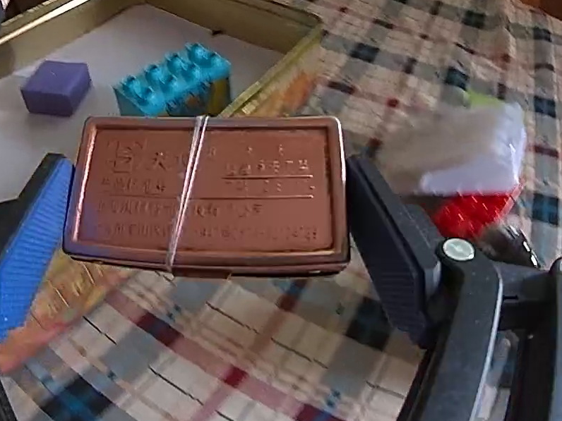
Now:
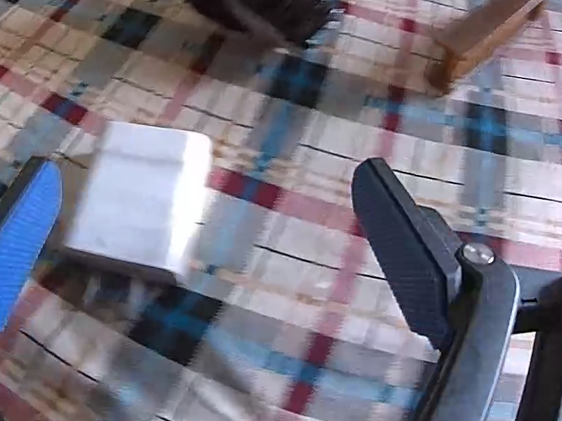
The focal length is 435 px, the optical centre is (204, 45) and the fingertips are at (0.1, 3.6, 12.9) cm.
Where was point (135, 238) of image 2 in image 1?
out of view
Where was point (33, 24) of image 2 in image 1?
[261, 312]
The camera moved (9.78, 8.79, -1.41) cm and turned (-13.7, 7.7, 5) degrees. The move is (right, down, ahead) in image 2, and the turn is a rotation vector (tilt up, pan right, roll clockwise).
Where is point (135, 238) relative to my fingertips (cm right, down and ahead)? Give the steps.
In image 1: out of view, so can't triangulate
Estimated depth ≈ 11.5 cm
Right of the camera ≈ -2.0 cm
Down from the camera ≈ 5.6 cm
From the fingertips = (right, down, depth) - fingertips = (-2.0, 5.6, 11.5) - (0.1, 3.6, 12.9) = (-2.1, 2.0, -1.4) cm
Would closing now pinch that exact spot? maybe
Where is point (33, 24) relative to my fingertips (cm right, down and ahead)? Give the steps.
In image 1: (261, 312)
Lens distortion: too large to triangulate
Estimated depth ≈ 21.1 cm
Right of the camera ≈ -8.8 cm
Down from the camera ≈ -1.1 cm
From the fingertips = (right, down, depth) - fingertips = (-8.8, -1.1, 21.1) - (0.1, 3.6, 12.9) = (-8.9, -4.7, 8.2) cm
Would closing now pinch that exact spot? no
